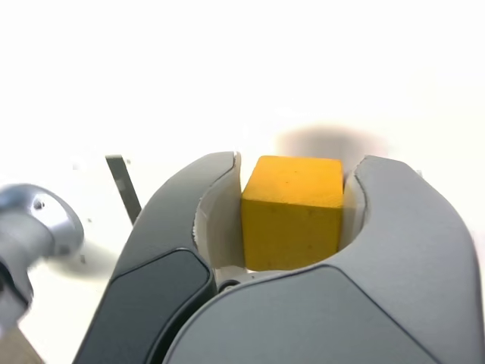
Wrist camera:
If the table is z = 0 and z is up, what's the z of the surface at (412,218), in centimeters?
18 cm
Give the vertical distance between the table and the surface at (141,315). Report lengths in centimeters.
21 cm
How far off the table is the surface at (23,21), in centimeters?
0 cm
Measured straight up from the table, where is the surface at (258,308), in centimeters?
20 cm
